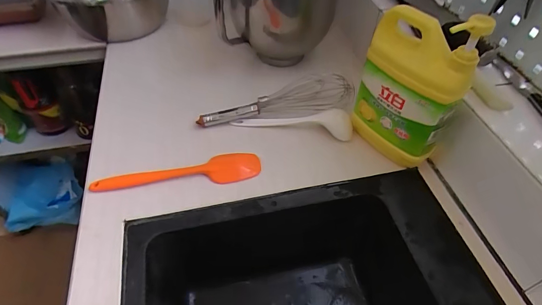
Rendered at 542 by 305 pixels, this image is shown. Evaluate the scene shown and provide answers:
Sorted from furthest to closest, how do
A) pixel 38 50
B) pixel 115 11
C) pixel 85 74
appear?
pixel 85 74, pixel 38 50, pixel 115 11

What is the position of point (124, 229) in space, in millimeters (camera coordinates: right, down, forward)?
(-215, 113, 497)

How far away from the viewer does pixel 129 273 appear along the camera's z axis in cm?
45.4

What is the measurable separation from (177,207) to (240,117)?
212mm

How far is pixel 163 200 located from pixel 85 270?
144 millimetres

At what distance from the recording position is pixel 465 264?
450mm

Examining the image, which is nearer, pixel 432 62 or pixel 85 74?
pixel 432 62

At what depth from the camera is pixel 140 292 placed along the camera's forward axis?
0.440m

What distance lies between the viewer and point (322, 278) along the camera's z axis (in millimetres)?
630

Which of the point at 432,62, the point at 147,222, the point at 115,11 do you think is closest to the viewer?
the point at 432,62

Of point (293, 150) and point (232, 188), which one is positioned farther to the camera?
point (293, 150)

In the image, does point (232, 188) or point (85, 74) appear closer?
point (232, 188)

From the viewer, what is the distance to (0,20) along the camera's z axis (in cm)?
92.7

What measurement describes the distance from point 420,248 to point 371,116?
22.1 centimetres

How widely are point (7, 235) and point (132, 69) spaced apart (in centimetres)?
124.0

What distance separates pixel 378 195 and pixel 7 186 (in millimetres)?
1502

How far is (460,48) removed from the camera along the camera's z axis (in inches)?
17.04

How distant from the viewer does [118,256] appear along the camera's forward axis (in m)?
0.487

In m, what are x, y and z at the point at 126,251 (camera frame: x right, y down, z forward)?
(-0.200, 0.137, 0.470)

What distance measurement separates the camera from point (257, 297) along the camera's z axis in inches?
24.19

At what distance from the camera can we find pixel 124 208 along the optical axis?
510mm

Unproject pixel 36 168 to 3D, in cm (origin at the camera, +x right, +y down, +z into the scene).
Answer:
(-98.8, 6.7, 143.0)

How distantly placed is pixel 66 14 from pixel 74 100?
0.417m
